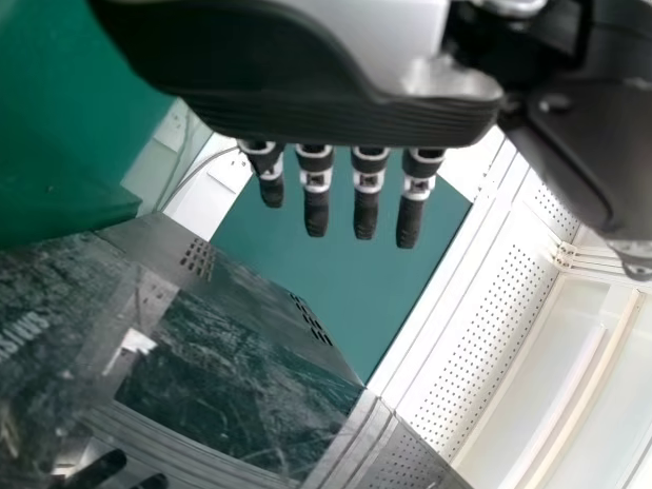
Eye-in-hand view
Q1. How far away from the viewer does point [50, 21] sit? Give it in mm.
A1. 137

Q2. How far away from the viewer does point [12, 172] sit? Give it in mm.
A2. 166

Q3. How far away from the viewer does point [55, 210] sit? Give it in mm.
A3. 238

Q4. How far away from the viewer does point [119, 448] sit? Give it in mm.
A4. 111

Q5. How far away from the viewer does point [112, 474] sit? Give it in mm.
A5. 99

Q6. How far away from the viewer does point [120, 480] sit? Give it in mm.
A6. 99

